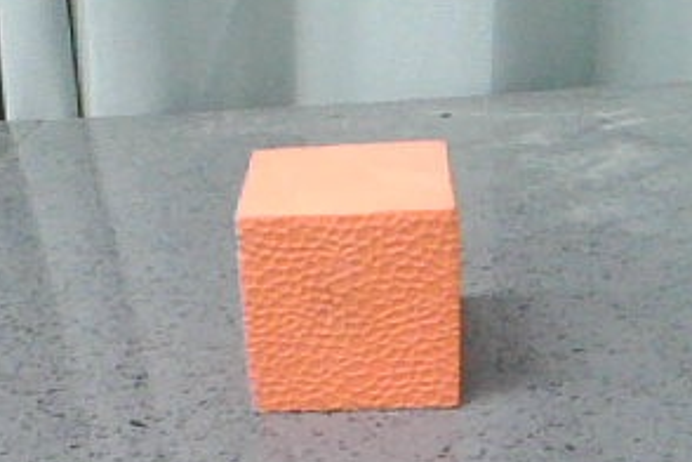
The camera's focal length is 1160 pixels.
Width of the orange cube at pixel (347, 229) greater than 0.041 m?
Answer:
yes
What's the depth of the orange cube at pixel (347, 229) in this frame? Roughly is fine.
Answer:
0.30 m
